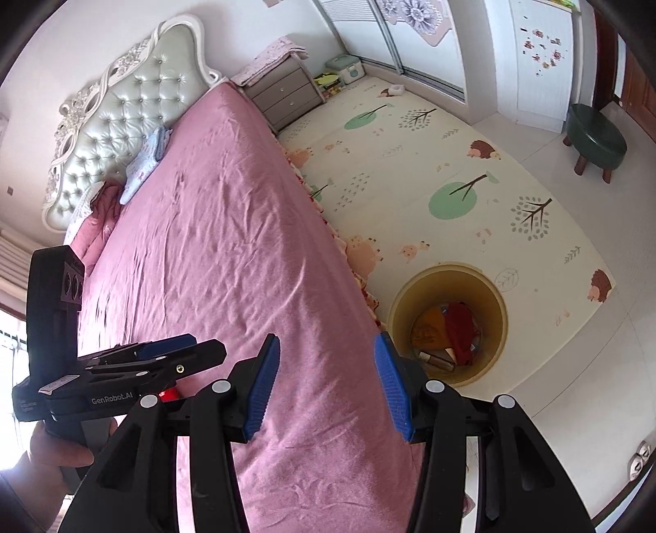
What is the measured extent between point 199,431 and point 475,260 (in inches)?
35.28

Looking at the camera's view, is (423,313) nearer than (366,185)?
Yes

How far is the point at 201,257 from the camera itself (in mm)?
531

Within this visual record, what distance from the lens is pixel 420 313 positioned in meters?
0.733

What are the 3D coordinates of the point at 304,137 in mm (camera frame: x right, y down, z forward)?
(-140, -855, 1387)

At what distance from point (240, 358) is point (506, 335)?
52.7 cm

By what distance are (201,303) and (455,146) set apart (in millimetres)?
1157

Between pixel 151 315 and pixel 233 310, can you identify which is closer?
pixel 233 310

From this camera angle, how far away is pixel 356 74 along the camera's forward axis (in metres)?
1.414

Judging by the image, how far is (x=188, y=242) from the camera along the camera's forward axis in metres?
0.582

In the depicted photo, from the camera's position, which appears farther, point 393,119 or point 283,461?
point 393,119

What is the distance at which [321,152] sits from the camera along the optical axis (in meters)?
1.264

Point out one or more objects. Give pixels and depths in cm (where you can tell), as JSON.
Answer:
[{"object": "play mat", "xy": [431, 164], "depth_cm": 95.2}, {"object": "orange wrapper", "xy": [431, 324], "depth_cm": 70.8}, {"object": "green stool", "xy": [597, 140]}, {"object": "yellow bin", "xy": [488, 295], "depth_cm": 50.5}]

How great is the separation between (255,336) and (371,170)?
0.954 metres

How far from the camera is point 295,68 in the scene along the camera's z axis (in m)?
1.188

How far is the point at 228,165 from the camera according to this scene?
2.103 ft

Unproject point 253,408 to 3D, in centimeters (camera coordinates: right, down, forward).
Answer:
(-2.6, 4.7, 7.7)

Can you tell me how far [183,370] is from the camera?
13.0 cm
